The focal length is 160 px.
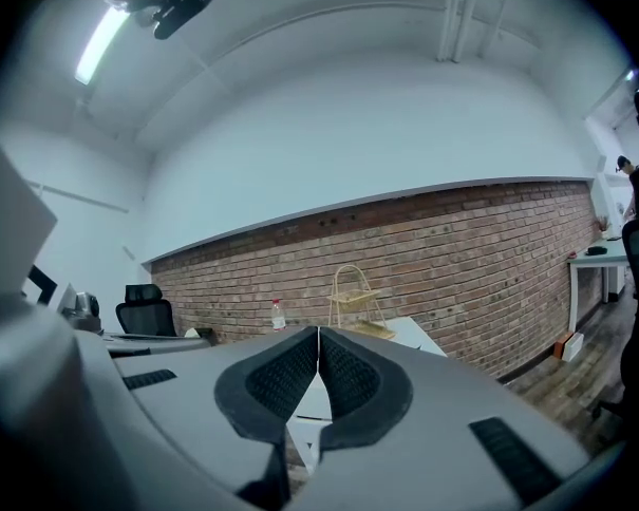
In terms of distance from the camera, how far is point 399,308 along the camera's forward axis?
0.82 m

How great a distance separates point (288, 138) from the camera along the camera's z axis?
929 millimetres

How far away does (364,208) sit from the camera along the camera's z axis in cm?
90.9

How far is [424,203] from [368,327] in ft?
2.50

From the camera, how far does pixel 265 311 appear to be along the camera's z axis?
1.03 m

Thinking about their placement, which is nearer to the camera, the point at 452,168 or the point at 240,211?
the point at 452,168

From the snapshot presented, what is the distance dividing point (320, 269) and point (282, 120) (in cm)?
111.6

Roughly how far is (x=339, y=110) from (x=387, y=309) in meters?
1.31

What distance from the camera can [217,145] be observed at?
1128 mm

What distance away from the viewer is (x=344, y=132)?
83.4 centimetres

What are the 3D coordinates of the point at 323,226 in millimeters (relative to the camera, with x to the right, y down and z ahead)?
(26, -178, 966)

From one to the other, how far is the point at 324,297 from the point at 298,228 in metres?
0.46

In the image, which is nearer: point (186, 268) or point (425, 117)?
point (425, 117)

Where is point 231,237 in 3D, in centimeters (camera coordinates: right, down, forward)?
(-68.0, -14.2, 114.8)

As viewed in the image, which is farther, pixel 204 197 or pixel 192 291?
pixel 192 291

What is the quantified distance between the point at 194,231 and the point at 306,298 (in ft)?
3.43

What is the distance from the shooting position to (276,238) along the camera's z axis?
3.426 ft

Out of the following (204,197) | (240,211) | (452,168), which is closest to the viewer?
(452,168)

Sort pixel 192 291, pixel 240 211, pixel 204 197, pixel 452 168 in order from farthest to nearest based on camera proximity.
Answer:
pixel 192 291 → pixel 204 197 → pixel 240 211 → pixel 452 168

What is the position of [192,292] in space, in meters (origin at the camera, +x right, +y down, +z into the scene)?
(-1.172, 0.353, 1.242)

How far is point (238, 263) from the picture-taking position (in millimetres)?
1113

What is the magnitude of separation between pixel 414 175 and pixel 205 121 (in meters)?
2.16

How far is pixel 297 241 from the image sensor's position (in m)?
1.00
